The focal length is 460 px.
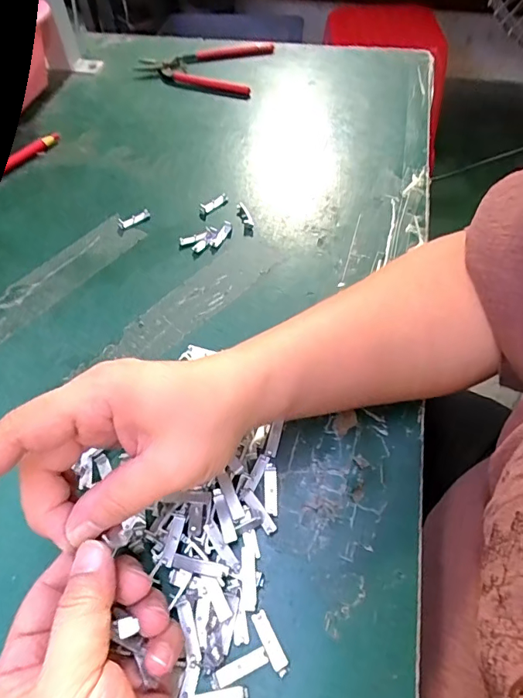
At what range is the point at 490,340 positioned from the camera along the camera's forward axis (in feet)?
0.87

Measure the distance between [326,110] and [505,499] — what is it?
0.43 m

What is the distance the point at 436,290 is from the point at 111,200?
30.7 centimetres

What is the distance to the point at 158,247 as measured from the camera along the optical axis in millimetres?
390

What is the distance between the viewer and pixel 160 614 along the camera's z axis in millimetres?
195

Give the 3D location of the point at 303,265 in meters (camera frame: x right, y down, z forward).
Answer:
(0.034, -0.068, 0.375)

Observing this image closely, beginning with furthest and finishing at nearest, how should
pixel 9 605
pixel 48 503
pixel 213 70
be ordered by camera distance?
pixel 213 70, pixel 9 605, pixel 48 503

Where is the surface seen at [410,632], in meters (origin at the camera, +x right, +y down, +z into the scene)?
(0.074, 0.141, 0.230)

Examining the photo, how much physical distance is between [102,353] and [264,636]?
0.692ft

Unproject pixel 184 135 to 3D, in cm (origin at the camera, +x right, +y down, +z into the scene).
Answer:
(-8.0, -22.1, 48.0)

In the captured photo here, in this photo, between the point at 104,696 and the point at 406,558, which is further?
the point at 406,558

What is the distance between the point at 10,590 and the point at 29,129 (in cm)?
45.9

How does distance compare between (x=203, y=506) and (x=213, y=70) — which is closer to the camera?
(x=203, y=506)

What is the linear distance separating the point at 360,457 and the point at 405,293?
0.10 meters

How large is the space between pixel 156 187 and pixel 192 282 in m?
0.13

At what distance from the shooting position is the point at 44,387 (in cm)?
32.3

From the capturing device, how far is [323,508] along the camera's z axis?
26.5 centimetres

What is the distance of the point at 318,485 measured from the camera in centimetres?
27.2

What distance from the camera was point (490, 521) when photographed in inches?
8.74

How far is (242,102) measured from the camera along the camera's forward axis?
1.688 ft

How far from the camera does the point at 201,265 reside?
0.38 metres

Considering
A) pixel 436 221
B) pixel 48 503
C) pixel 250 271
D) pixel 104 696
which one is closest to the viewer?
pixel 104 696

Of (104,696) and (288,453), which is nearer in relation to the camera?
(104,696)
